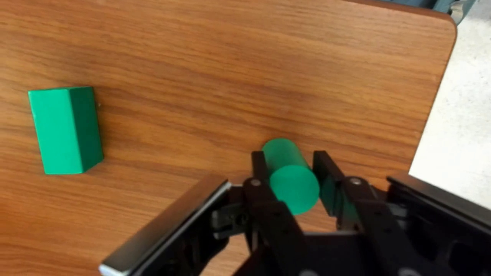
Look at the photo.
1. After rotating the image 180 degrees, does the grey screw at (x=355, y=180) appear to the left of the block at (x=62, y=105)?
yes
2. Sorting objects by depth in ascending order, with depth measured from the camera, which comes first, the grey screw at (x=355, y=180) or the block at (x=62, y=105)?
the grey screw
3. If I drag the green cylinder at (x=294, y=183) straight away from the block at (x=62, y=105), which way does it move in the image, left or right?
right
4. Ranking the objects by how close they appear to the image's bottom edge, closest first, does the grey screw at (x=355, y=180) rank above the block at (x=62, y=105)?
yes
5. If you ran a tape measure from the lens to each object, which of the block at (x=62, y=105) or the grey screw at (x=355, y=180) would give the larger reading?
the block
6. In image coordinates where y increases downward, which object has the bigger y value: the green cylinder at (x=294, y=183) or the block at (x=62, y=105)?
the green cylinder
